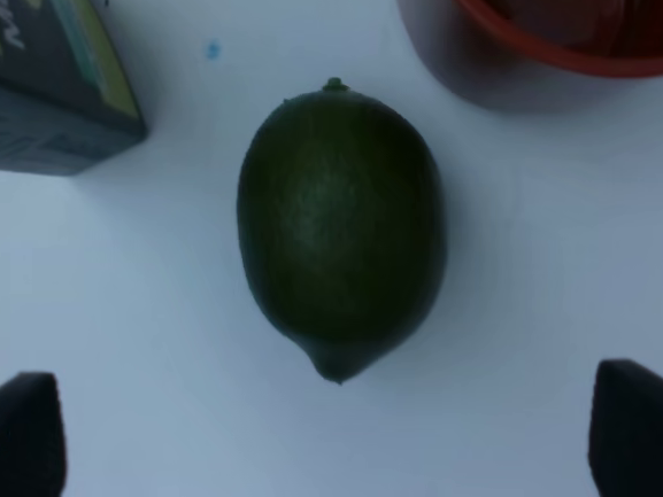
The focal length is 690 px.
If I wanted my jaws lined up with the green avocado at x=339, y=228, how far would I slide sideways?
right 0.004 m
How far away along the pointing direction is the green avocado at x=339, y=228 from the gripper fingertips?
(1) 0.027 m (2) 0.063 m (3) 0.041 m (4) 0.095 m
(2) 0.063 m
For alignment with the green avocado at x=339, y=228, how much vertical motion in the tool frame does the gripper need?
up 0.007 m
